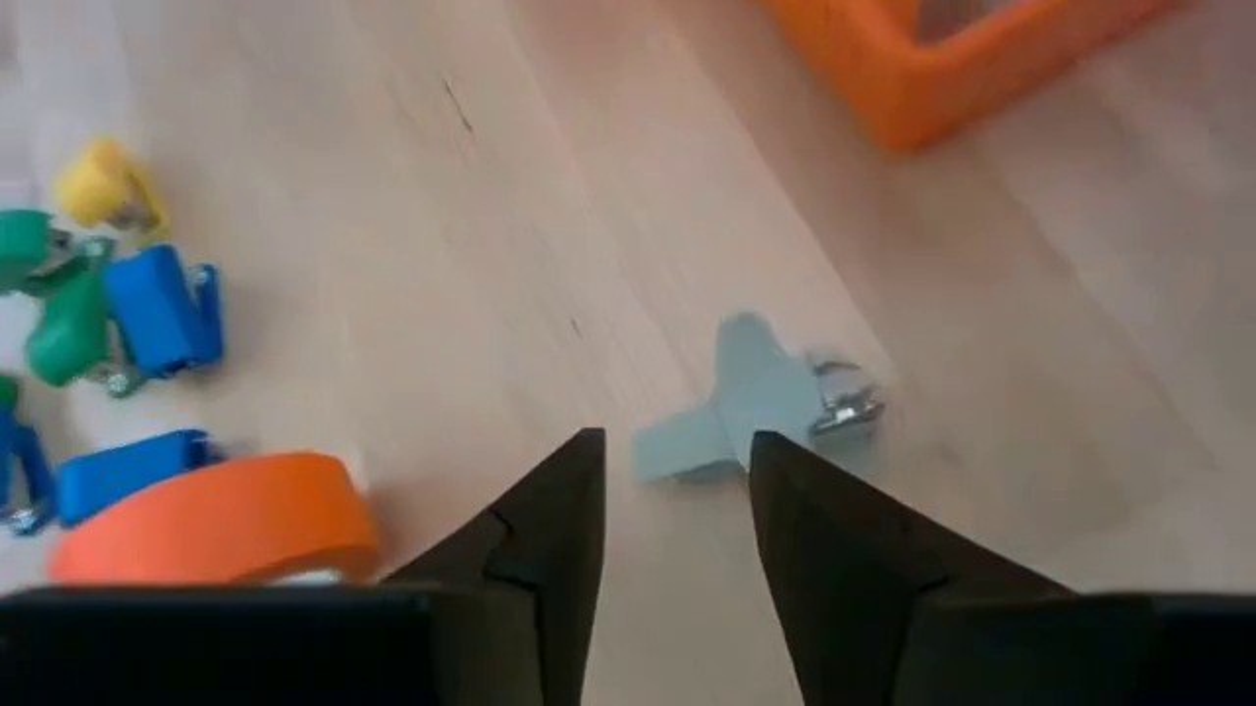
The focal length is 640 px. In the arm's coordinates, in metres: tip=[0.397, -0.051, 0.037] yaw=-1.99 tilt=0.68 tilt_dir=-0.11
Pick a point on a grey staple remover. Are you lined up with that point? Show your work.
Grey staple remover: pixel (756, 401)
Spot straight below the gripper: (717, 485)
Error right in the picture ≈ 0.011 m
Error up in the picture ≈ 0.018 m
Picture right, in the arm's axes = (cos(yaw), sin(yaw)) = (cos(-1.99), sin(-1.99)) = (-0.407, -0.913)
Picture up, in the arm's axes = (-sin(yaw), cos(yaw)) = (0.913, -0.407)
Move = error right · picture right + error up · picture up = 0.011 · (-0.407, -0.913) + 0.018 · (0.913, -0.407) = (0.012, -0.017) m
Goal = tip + move = (0.397, -0.051) + (0.012, -0.017) = (0.409, -0.068) m
Length of the move = √(0.012² + (-0.017)²) = 0.021 m
Lined up (within 0.02 m)? 0.021 ≥ 0.02, so no
